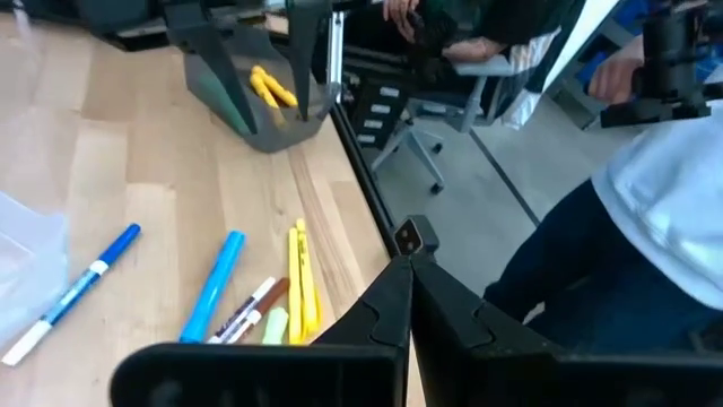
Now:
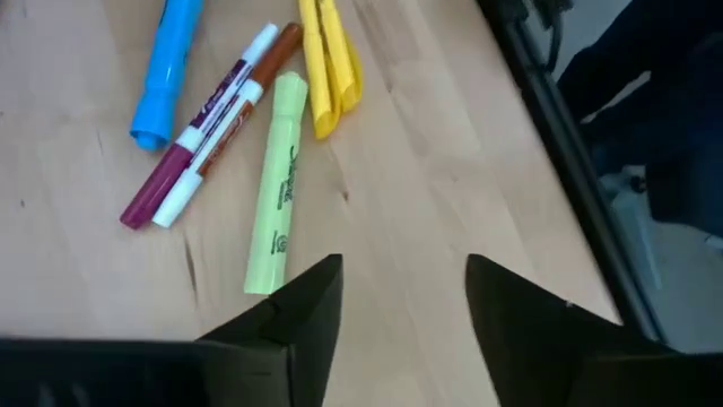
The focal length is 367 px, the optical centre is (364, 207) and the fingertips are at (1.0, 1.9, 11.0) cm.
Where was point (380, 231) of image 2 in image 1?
out of view
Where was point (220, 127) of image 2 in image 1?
[232, 337]
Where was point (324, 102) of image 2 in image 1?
[297, 326]
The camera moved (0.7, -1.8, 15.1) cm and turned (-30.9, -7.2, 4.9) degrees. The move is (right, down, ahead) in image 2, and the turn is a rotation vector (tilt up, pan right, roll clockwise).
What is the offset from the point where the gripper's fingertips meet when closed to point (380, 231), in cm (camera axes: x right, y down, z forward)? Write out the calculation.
In image 1: out of view, so can't triangulate
Estimated depth ≈ 21.4 cm
Right of the camera = (x - centre x) × depth / focal length = (380 - 364) × 21.4 / 367 = 0.9 cm
Down from the camera = (y - centre y) × depth / focal length = (231 - 207) × 21.4 / 367 = 1.4 cm
Offset = (right, down, depth) - fingertips = (0.9, 1.4, 21.4) - (1.0, 1.9, 11.0) = (-0.1, -0.5, 10.4) cm
Between the fingers? no
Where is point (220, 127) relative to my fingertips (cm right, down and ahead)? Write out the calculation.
In image 1: (232, 337)
Lens distortion: small
Corrected for the turn = (232, 337) rotated by (30.9, 7.2, -4.9) degrees = (290, 140)
Disparity in x = 290 - 220 = 70 px
Pixels from centre = 290 - 364 = -74 px
Depth = (focal length × move right - pixels from centre × move ahead) / disparity = (367 × 0.7 - (-74) × 15.1) / 70 = (256.9 - (-1117.4)) / 70 = 1374.3 / 70 = 19.6 cm
Right of the camera = (x - centre x) × depth / focal length = (220 - 364) × 19.6 / 367 = -7.7 cm
Down from the camera = (y - centre y) × depth / focal length = (127 - 207) × 19.6 / 367 = -4.3 cm
Offset = (right, down, depth) - fingertips = (-7.7, -4.3, 19.6) - (1.0, 1.9, 11.0) = (-8.7, -6.2, 8.6) cm
Between the fingers? no
